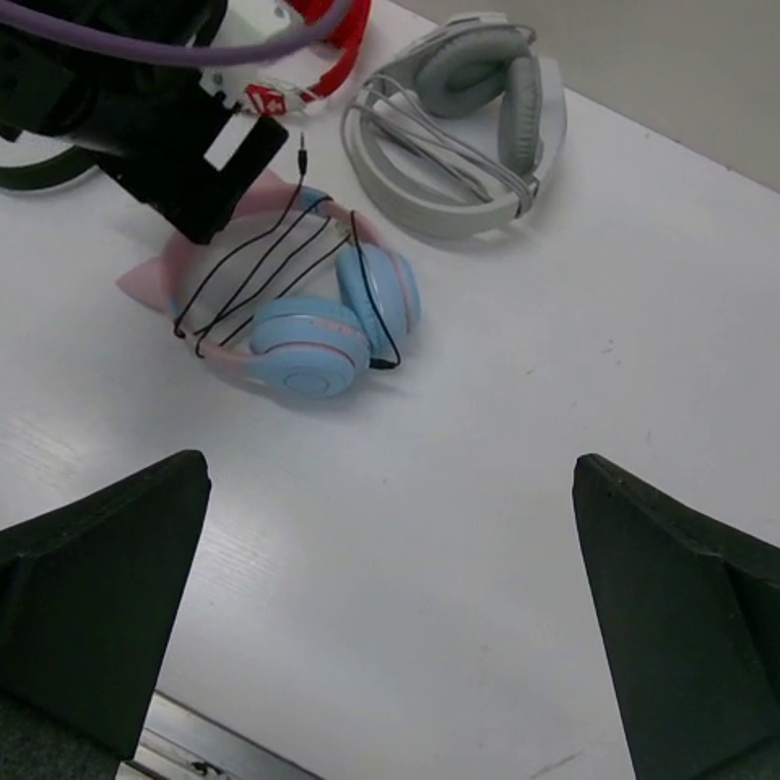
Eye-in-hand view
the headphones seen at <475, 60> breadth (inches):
8
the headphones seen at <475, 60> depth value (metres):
0.59
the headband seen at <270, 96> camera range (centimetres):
59
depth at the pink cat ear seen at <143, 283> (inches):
20
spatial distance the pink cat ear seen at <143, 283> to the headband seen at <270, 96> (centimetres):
22
